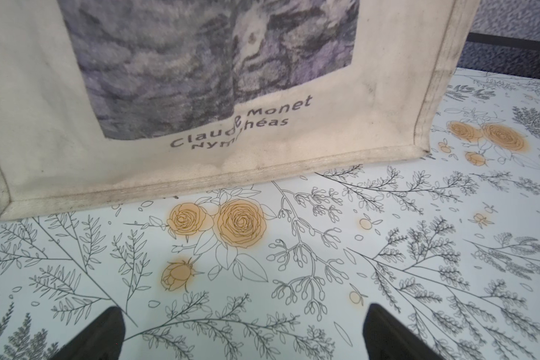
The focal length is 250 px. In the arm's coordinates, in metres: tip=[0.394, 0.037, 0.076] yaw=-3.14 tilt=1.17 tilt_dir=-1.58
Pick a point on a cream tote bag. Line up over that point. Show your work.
Cream tote bag: pixel (123, 80)
Going straight down, the gripper lands at: (236, 344)
Gap right in the image ≈ -0.050 m
Gap up in the image ≈ 0.071 m
Image right, in the arm's axes = (cos(yaw), sin(yaw)) = (cos(-3.14), sin(-3.14)) = (-1.000, -0.002)
Image up, in the arm's axes = (-sin(yaw), cos(yaw)) = (0.002, -1.000)
Move = gap right · image right + gap up · image up = -0.050 · (-1.000, -0.002) + 0.071 · (0.002, -1.000) = (0.050, -0.071) m
Target = tip + move = (0.394, 0.037) + (0.050, -0.071) = (0.444, -0.034) m
Length of the move = √(0.050² + (-0.071)²) = 0.087 m
Lined up already (within 0.02 m)? 0.087 ≥ 0.02, so no
